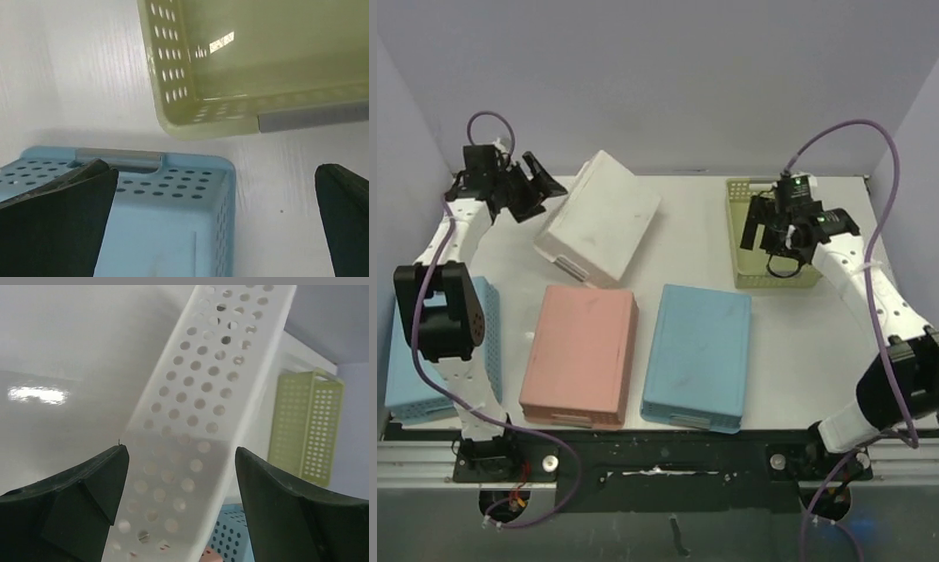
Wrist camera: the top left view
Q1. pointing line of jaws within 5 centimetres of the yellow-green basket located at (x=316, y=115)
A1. nope

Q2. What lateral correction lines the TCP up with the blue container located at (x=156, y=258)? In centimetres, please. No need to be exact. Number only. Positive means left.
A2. 4

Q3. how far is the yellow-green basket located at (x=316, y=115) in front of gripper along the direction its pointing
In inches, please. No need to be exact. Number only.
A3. 3

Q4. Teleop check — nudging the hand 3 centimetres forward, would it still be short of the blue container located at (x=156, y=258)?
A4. nope

